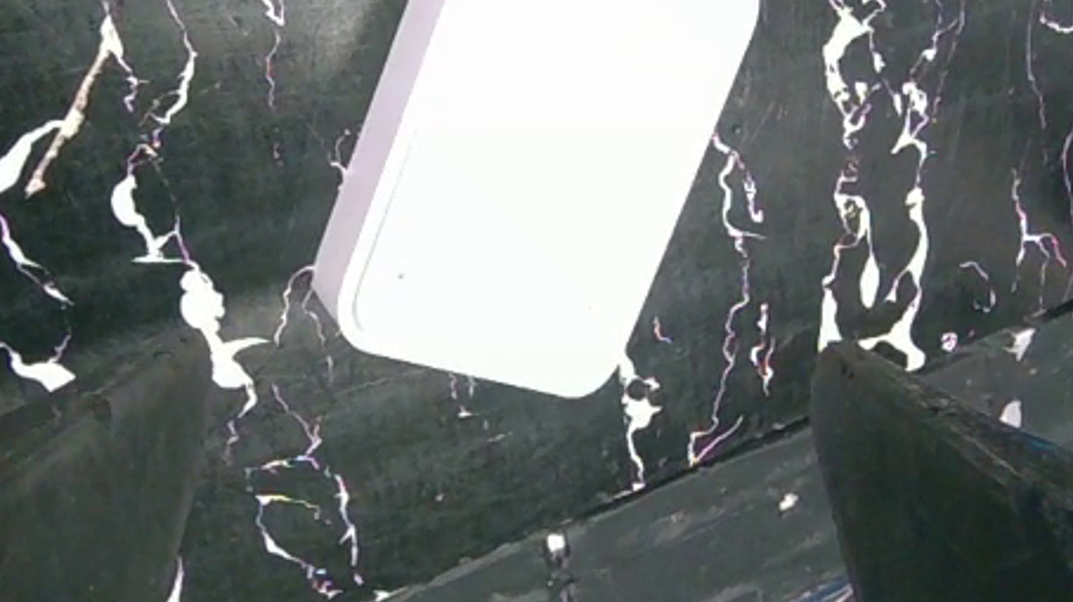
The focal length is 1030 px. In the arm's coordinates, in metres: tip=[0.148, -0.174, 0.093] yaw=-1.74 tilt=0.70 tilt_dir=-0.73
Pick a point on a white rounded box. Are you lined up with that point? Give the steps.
White rounded box: at (542, 123)
Spot straight below the gripper: (385, 244)
Offset right in the image ~ 0.034 m
Offset up in the image ~ 0.022 m
Image right, in the arm's axes = (cos(yaw), sin(yaw)) = (cos(-1.74), sin(-1.74)) = (-0.168, -0.986)
Image up, in the arm's axes = (-sin(yaw), cos(yaw)) = (0.986, -0.168)
Move = offset right * image right + offset up * image up = 0.034 * (-0.168, -0.986) + 0.022 * (0.986, -0.168) = (0.016, -0.037) m
Goal = tip + move = (0.148, -0.174) + (0.016, -0.037) = (0.164, -0.211) m
Distance to move = sqrt(0.016**2 + (-0.037)**2) = 0.040 m
Lined up (within 0.02 m)? 0.040 >= 0.02, so no
